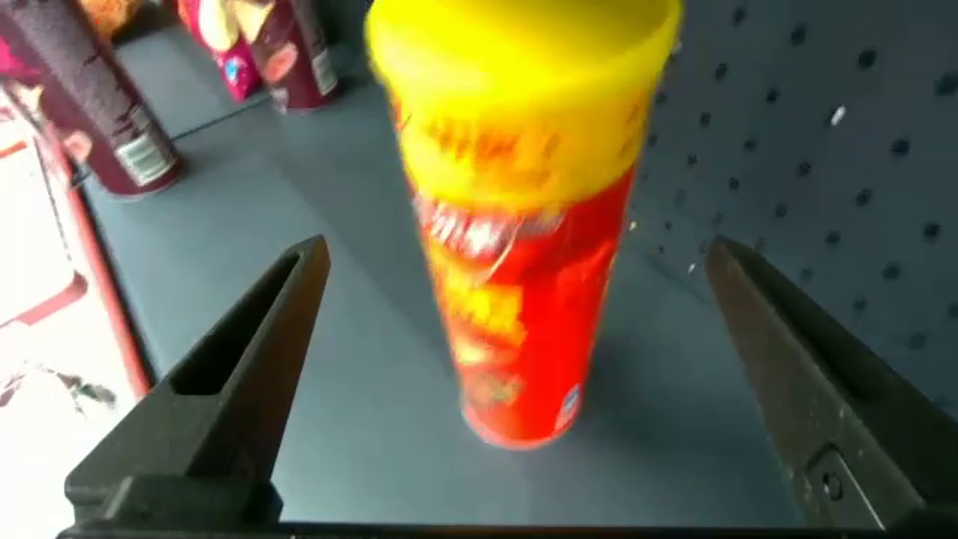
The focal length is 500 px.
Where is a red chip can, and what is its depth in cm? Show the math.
Pixel: (280, 32)
Edge pixels: (255, 61), (321, 33)
Span in pixels = sqrt((321 - 255)^2 + (61 - 33)^2) = 72 px
Physical span: about 6.3 cm
Distance = focal length * physical span / span in pixels = 500 * 6.3 / 72 = 43.8 cm
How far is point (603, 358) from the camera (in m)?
0.294
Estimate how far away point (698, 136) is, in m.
0.270
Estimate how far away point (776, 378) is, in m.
0.096
